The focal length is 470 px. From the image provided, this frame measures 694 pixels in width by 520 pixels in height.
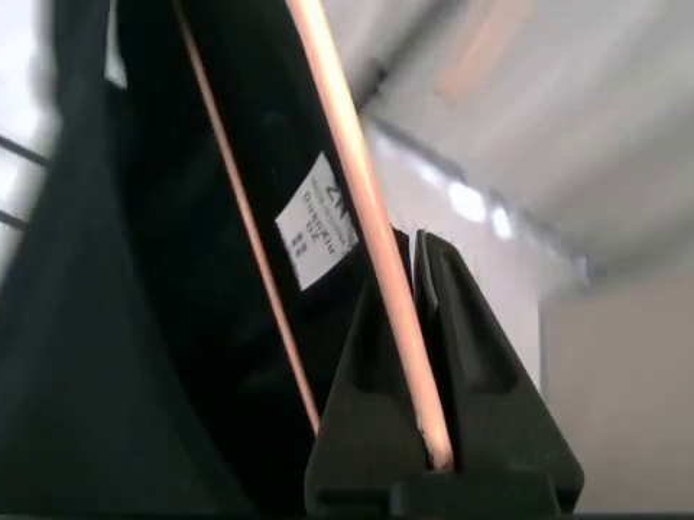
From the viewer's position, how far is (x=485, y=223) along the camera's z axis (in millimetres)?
1677

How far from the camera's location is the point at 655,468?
3.609 ft

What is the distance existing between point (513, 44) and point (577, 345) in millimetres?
925

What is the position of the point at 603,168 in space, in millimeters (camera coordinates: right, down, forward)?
(840, -301, 1480)

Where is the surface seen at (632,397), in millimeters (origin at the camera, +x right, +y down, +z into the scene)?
(775, 375, 1219)

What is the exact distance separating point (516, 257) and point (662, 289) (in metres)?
0.508

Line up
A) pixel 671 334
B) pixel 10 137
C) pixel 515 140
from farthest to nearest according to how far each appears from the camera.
pixel 515 140, pixel 671 334, pixel 10 137

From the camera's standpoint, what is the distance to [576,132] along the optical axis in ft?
4.558

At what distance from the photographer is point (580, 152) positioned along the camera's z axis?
143.7 centimetres

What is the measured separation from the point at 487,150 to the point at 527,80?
0.278 m

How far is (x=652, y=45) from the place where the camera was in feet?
3.727

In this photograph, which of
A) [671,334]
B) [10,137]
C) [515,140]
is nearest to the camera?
[10,137]

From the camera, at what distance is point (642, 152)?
1397 mm

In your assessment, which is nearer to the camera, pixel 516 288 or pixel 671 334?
pixel 671 334

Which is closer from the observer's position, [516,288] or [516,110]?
[516,110]

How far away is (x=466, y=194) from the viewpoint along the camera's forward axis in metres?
1.673

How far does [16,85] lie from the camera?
1.074 m

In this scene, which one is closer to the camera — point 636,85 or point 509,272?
point 636,85

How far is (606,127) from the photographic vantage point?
134.6cm

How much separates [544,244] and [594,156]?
0.438 meters

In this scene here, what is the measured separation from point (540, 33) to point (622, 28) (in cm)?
19.6

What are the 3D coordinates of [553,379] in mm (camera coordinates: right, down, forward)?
(661, 382, 1460)

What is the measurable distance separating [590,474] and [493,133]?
1040 mm
